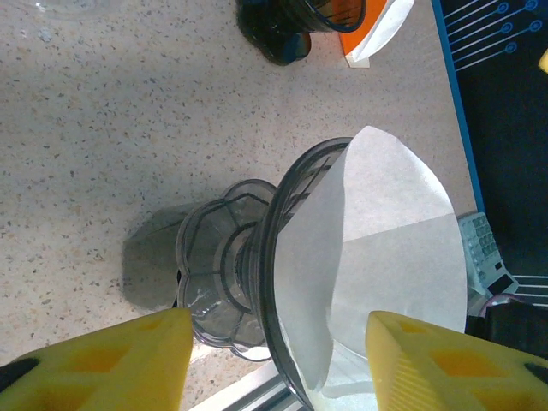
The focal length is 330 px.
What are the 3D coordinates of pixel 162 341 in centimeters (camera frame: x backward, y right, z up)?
(-7.2, -2.4, -3.0)

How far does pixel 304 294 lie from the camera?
97mm

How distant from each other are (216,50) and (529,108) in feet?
1.925

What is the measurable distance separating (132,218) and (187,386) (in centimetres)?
13.2

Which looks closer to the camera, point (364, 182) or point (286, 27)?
point (364, 182)

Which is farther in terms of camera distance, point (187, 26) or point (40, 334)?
point (187, 26)

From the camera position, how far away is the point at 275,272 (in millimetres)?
98

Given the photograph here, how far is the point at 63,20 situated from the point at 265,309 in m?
0.253

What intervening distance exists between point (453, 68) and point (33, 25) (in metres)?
0.700

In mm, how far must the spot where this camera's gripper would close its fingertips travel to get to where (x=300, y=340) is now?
9

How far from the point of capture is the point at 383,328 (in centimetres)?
7.9

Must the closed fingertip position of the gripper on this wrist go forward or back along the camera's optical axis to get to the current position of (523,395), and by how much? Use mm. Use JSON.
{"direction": "back", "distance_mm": 37}

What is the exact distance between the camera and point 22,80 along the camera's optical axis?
210mm

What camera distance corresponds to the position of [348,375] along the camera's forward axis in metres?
0.104

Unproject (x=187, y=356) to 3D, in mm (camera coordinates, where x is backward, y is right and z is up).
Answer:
(-90, -24, -41)

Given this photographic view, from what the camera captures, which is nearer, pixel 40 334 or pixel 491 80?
pixel 40 334

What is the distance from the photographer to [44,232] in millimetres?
207

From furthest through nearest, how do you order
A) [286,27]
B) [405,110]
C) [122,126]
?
[405,110] > [286,27] > [122,126]

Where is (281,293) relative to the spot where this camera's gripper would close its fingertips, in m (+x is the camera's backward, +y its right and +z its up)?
(-0.004, 0.001, 0.009)

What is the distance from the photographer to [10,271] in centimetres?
19.4

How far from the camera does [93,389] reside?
0.056 m

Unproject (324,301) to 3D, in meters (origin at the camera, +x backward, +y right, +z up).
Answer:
(-0.098, 0.015, -0.028)

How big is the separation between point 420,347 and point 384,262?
1.98 inches

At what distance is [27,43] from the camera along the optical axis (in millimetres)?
215

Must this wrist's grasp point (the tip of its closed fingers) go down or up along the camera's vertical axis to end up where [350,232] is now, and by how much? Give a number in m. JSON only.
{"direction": "up", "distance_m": 0.025}

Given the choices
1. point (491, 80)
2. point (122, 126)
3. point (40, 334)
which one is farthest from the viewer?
point (491, 80)

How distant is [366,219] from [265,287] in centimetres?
4.2
